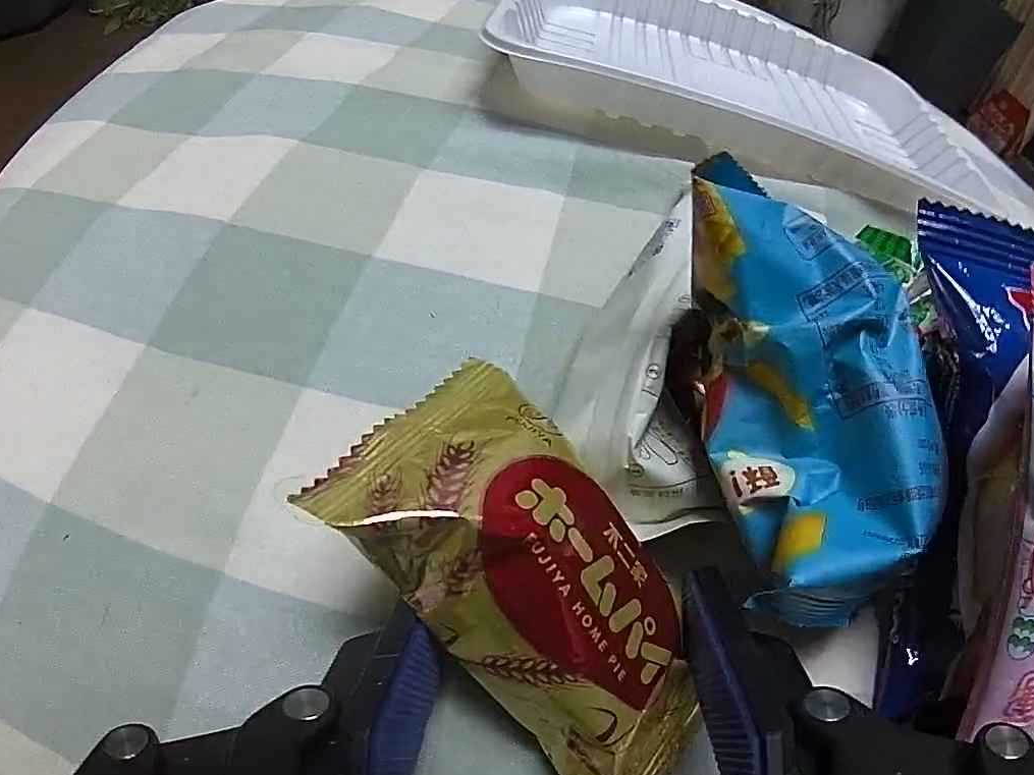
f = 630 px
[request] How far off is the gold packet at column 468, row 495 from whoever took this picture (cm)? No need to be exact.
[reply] 10 centimeters
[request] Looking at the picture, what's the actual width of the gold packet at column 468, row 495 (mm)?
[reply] 39 millimeters
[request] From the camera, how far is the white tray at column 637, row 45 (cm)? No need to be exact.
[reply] 34 centimeters
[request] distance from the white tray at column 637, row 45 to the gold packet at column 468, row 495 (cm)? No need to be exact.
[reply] 35 centimeters
